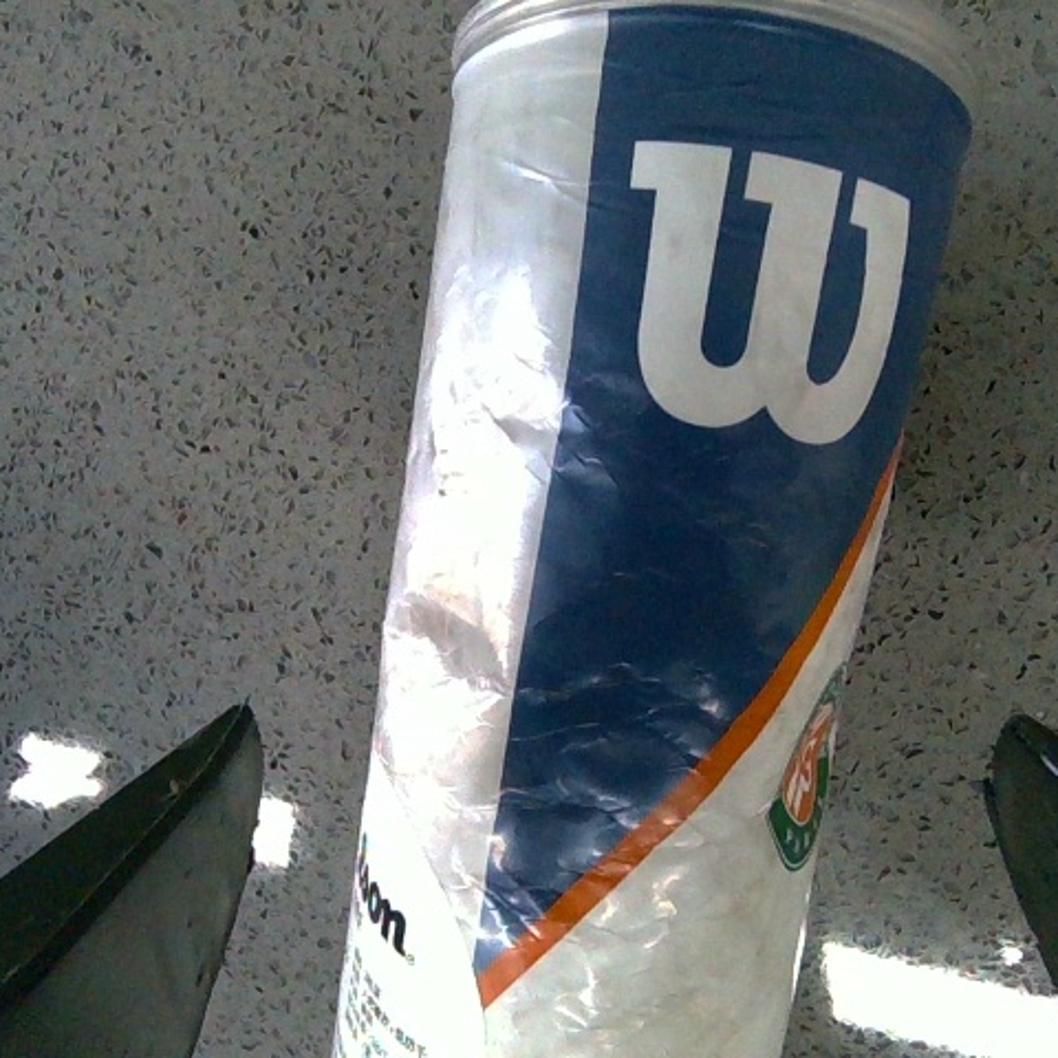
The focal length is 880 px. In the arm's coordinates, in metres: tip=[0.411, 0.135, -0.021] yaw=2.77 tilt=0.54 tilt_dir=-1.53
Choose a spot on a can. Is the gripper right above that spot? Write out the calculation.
Can: pixel (671, 554)
Where the gripper would land: (608, 735)
Error right in the picture ≈ 0.007 m
Error up in the picture ≈ 0.021 m
Picture right, in the arm's axes = (cos(yaw), sin(yaw)) = (cos(2.77), sin(2.77)) = (-0.932, 0.363)
Picture up, in the arm's axes = (-sin(yaw), cos(yaw)) = (-0.363, -0.932)
Move = error right × picture right + error up × picture up = 0.007 × (-0.932, 0.363) + 0.021 × (-0.363, -0.932) = (-0.014, -0.017) m
Goal = tip + move = (0.411, 0.135) + (-0.014, -0.017) = (0.397, 0.118) m
Distance to move = √((-0.014)² + (-0.017)²) = 0.022 m
Lined up (within 0.02 m)? 0.022 ≥ 0.02, so no
